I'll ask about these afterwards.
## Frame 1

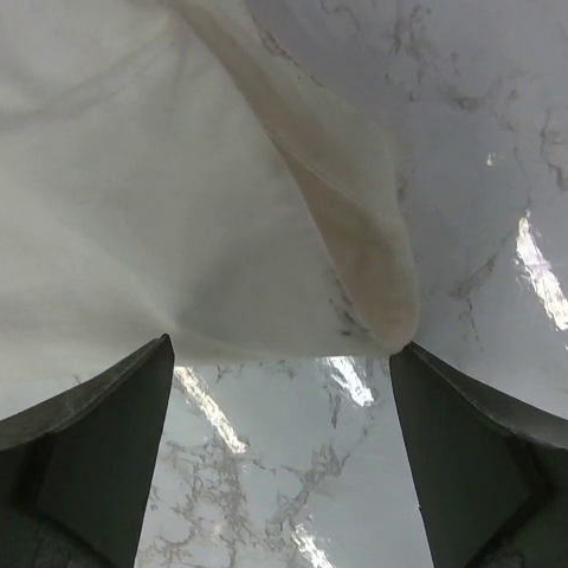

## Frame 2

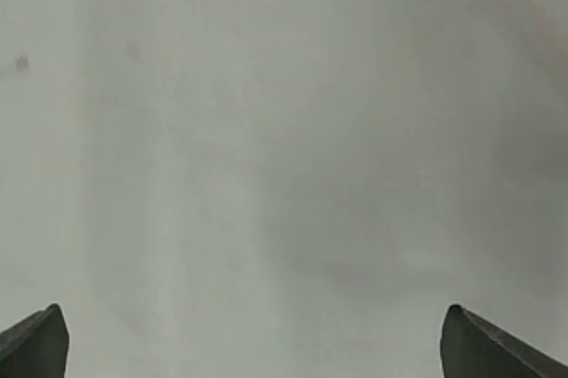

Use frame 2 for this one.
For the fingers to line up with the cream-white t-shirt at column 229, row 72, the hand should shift 0.7 centimetres left.
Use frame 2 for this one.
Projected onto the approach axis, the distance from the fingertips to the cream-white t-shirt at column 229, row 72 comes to 9.8 centimetres.
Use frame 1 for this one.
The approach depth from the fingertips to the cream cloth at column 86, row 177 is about 4.0 centimetres.
